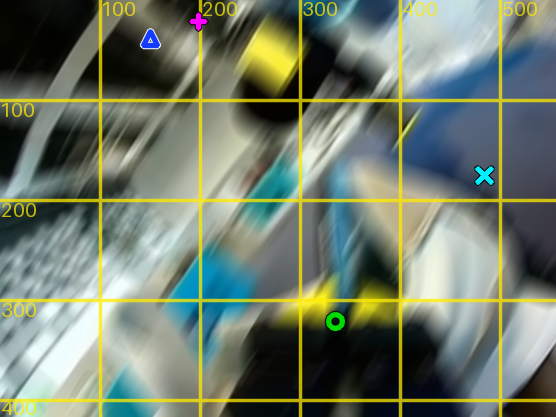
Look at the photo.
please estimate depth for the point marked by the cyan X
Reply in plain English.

0.21 metres, roughly.

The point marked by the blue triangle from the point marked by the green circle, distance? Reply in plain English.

~7.05 metres

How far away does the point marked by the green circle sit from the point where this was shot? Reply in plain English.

I'd say 0.09 metres.

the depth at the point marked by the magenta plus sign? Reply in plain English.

Its depth is about 6.03 metres.

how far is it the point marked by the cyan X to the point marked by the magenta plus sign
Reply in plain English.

roughly 7.62 metres

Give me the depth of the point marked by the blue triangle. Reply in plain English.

It's roughly 5.37 metres from the lens.

